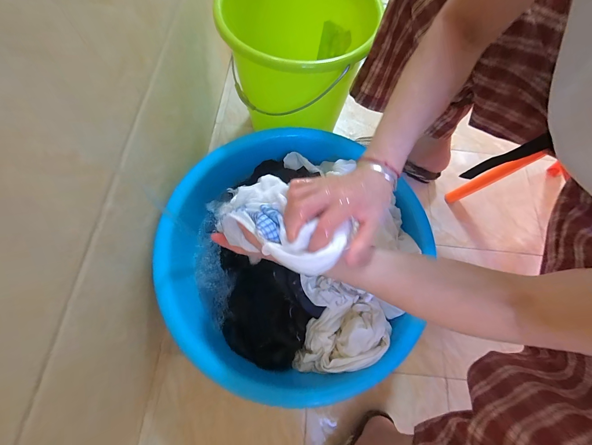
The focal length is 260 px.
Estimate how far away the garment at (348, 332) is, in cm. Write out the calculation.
Endpoints: (296, 355), (390, 333)
True size: about 16.7 cm
Size in the image = sqrt((390 - 296)^2 + (355 - 333)^2) = 97 px
Distance = focal length * true size / size in the image = 260 * 16.7 / 97 = 44.8 cm
